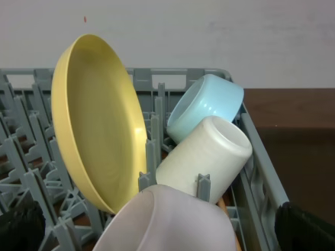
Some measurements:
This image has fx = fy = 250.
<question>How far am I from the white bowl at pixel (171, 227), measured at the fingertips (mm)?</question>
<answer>Distance is 45 mm.</answer>
